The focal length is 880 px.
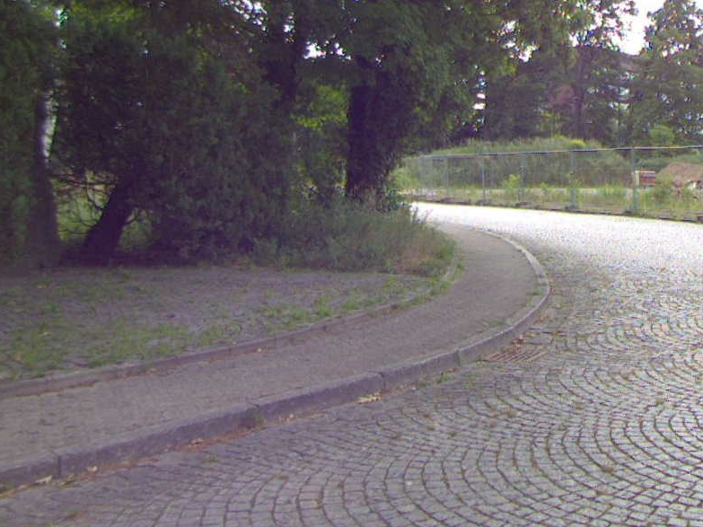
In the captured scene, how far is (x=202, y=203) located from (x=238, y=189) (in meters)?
0.78

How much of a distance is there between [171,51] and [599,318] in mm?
6610

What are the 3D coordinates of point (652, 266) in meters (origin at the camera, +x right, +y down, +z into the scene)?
(4.57, 0.07, 13.05)

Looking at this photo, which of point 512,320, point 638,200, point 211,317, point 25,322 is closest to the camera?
point 25,322

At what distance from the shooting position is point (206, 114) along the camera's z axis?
1217 centimetres

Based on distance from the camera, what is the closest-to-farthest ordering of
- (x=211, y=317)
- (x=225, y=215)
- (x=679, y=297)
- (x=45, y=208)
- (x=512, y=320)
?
(x=211, y=317) → (x=512, y=320) → (x=679, y=297) → (x=225, y=215) → (x=45, y=208)

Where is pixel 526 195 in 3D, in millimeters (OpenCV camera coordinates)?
(6529, -2417, 32274)

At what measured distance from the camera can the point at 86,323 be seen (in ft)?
26.3

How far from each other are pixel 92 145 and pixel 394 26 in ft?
17.0

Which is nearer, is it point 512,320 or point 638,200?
point 512,320

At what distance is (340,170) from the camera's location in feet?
67.9

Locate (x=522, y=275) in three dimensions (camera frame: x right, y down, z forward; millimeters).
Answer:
(2337, 161, 11897)

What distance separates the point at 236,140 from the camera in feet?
51.4

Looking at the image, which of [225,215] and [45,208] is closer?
[225,215]

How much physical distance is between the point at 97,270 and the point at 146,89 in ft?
7.69

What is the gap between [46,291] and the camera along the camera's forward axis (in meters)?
10.1

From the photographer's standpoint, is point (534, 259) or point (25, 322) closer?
point (25, 322)

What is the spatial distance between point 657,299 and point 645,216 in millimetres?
13241

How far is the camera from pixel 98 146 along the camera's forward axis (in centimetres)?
1280

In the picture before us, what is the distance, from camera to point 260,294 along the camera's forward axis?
9.66 metres

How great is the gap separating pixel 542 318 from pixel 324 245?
423 centimetres

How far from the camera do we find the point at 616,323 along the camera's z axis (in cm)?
876

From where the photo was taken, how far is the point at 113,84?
40.0 feet
